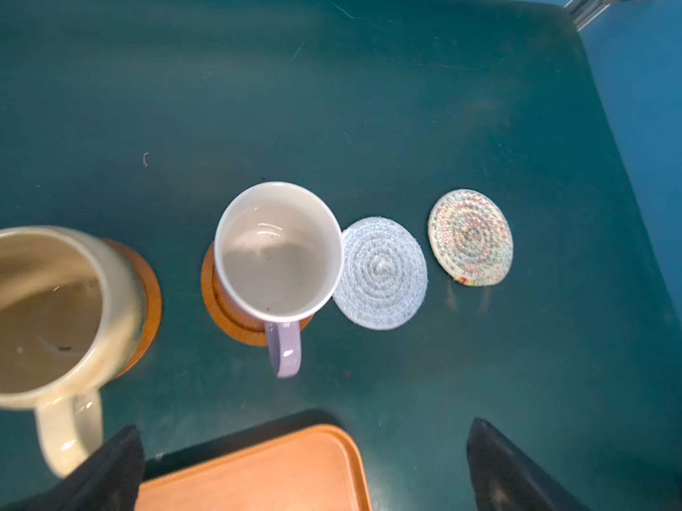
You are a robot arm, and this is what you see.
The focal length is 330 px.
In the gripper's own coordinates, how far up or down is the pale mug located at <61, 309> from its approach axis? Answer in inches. 2.4 in down
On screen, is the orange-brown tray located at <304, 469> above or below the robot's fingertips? below
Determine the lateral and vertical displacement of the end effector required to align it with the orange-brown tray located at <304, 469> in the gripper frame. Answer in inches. 0.1 in right, 7.3 in down
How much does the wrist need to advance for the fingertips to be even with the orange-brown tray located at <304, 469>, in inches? 4.1 in
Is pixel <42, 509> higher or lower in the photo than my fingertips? lower
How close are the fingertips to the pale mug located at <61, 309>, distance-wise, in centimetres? 23.9 cm
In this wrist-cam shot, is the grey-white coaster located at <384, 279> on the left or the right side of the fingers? right
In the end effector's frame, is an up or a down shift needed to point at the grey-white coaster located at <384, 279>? down
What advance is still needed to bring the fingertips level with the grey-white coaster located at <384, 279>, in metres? 0.213 m
